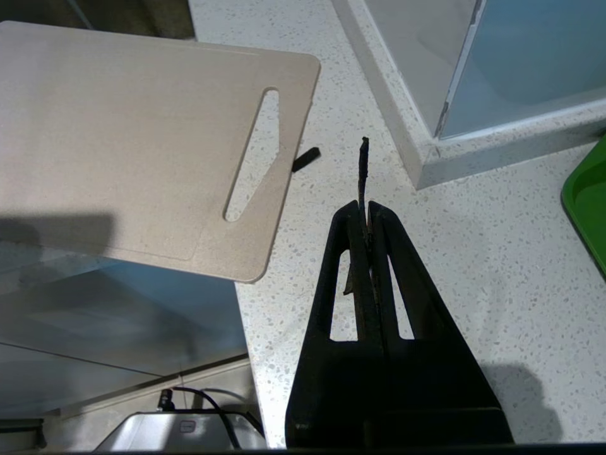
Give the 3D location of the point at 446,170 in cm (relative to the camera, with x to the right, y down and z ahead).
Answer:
(11.9, -4.8, 33.1)

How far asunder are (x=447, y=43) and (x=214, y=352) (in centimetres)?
86.6

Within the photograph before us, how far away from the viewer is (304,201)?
352mm

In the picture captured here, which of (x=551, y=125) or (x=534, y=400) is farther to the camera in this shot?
(x=551, y=125)

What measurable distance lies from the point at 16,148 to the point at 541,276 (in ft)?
1.600

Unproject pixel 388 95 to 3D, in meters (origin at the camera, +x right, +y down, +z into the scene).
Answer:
(0.073, -0.113, 0.344)

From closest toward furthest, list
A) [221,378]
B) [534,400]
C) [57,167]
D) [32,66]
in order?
[534,400] < [57,167] < [32,66] < [221,378]

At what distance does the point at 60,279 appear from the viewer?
39.0 cm

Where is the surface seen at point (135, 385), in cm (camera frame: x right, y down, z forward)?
(-44.7, 42.1, 109.3)

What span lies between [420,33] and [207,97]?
0.219 m

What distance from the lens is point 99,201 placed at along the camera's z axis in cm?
36.7

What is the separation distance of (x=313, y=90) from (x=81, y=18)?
49.5 cm

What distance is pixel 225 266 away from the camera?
1.087 feet

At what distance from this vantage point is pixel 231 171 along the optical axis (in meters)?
0.369

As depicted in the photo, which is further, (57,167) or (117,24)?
(117,24)

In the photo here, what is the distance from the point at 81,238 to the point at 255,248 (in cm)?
15.1

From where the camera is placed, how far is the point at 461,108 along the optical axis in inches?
11.17

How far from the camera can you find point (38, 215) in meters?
0.365

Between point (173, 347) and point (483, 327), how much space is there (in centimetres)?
65.9

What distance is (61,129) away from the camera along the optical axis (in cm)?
40.4

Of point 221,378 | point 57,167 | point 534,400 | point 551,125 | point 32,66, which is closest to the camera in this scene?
point 534,400

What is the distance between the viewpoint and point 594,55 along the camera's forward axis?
26.9 centimetres

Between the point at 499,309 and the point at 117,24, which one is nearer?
the point at 499,309
